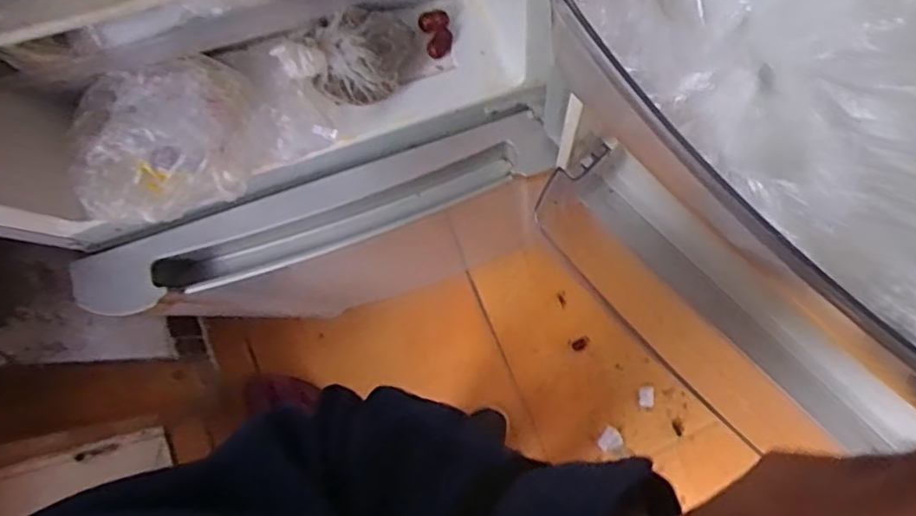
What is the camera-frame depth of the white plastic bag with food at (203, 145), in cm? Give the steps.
Edge pixels: (70, 167), (329, 107)
Physical span across the view: about 24.6 cm
Apparent span = sqrt((329 - 70)^2 + (167 - 107)^2) = 266 px
Focal length: about 630 px
Distance = focal length * physical span / apparent span = 630 * 24.6 / 266 = 58.3 cm
